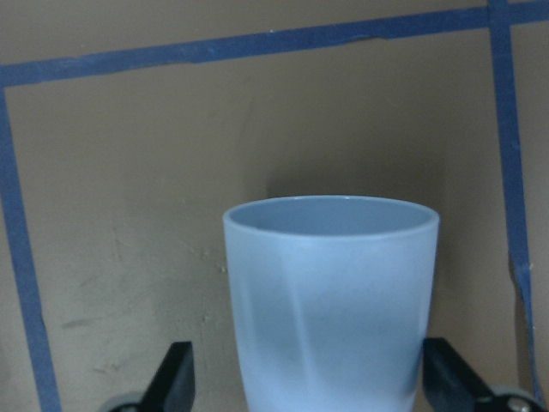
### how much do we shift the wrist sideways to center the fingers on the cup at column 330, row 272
5 mm right

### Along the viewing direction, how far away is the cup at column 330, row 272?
125 mm

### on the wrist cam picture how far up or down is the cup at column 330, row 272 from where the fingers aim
40 mm up

